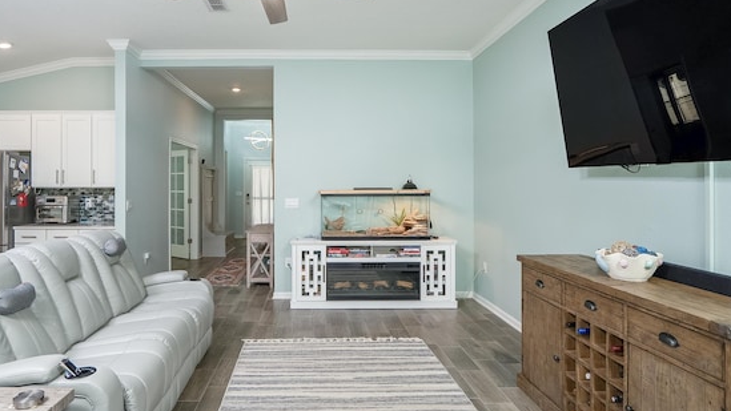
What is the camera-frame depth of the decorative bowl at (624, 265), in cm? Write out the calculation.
Opposite edges: (594, 258), (661, 264)
True span across the view ~ 31.9 cm
Apparent span = sqrt((661 - 594)**2 + (264 - 258)**2) = 67 px
Focal length ~ 430 px
Depth = focal length * true span / apparent span = 430 * 31.9 / 67 = 204.7 cm
